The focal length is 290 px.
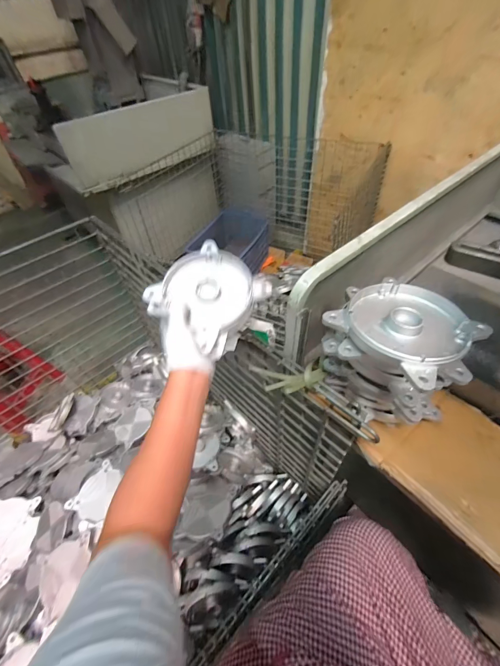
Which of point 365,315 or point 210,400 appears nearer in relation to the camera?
point 365,315

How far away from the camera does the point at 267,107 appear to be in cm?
173.9

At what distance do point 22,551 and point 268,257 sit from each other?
1748mm

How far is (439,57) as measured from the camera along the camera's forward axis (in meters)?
1.026

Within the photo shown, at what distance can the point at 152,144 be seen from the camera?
4.962 feet

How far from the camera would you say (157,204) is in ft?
4.758

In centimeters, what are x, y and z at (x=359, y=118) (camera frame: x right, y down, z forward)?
(50.8, -99.9, 133.0)

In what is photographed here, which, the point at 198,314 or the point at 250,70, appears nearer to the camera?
the point at 198,314

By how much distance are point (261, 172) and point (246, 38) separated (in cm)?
64.1

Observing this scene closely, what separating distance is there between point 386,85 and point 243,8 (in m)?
0.904

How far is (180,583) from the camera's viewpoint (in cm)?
74.1

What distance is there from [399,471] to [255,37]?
210.3 cm

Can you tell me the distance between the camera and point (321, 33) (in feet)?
4.225

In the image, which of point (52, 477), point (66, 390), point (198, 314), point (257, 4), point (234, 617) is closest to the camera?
point (198, 314)

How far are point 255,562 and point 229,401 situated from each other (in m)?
0.420

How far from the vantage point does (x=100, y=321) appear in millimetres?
1164

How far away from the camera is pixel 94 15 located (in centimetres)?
159.2

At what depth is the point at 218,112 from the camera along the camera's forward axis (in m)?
2.041

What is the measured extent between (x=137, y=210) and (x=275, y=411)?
3.893 feet

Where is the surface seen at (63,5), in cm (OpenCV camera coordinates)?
(-104.0, -182.9, 159.5)

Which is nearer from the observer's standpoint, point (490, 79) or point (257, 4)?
point (490, 79)

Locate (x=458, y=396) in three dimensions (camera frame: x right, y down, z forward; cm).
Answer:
(38.5, 11.7, 52.8)

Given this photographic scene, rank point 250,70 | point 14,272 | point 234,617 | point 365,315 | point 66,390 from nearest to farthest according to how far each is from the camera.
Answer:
point 365,315 → point 234,617 → point 14,272 → point 66,390 → point 250,70
